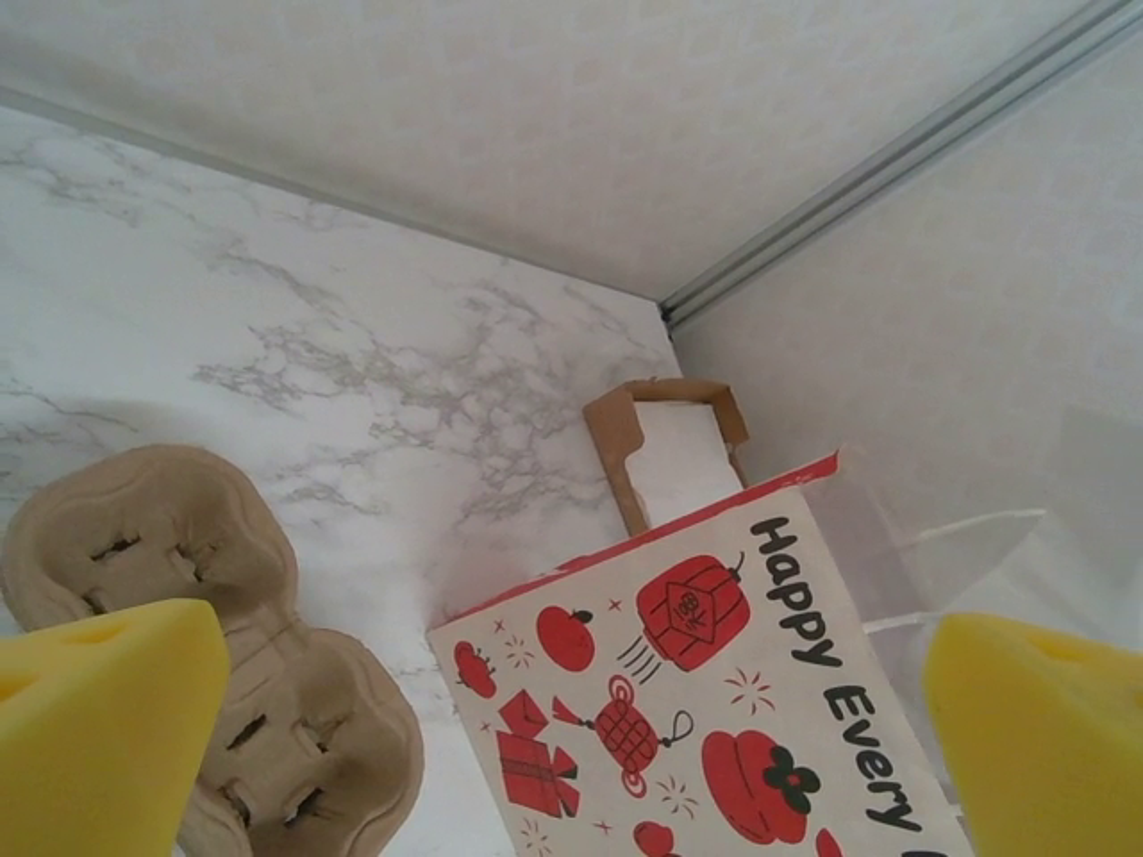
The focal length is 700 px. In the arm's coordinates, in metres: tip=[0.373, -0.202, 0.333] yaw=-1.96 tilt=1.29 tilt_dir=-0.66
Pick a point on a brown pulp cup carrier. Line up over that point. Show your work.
Brown pulp cup carrier: pixel (315, 754)
Going straight down, the gripper lands at: (37, 847)
Gap right in the picture ≈ 0.098 m
Gap up in the picture ≈ 0.048 m
Picture right, in the arm's axes = (cos(yaw), sin(yaw)) = (cos(-1.96), sin(-1.96)) = (-0.379, -0.925)
Picture up, in the arm's axes = (-sin(yaw), cos(yaw)) = (0.925, -0.379)
Move = gap right × picture right + gap up × picture up = 0.098 × (-0.379, -0.925) + 0.048 × (0.925, -0.379) = (0.007, -0.109) m
Target = tip + move = (0.373, -0.202) + (0.007, -0.109) = (0.380, -0.311) m
Length of the move = √(0.007² + (-0.109)²) = 0.109 m
Lined up to begin with (within 0.02 m)? 0.109 ≥ 0.02, so no
